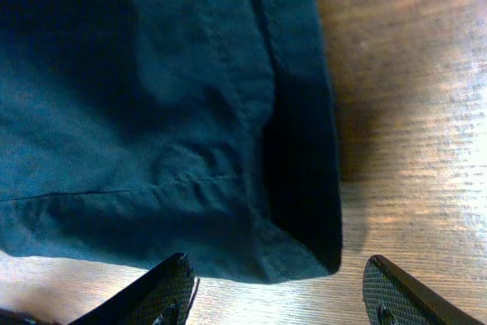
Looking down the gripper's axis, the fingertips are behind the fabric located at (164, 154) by 0.019 m.
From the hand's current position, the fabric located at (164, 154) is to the left.
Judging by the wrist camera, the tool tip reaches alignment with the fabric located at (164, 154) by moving up.
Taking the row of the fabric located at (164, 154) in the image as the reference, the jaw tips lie below it.
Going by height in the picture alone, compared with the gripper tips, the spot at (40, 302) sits lower.
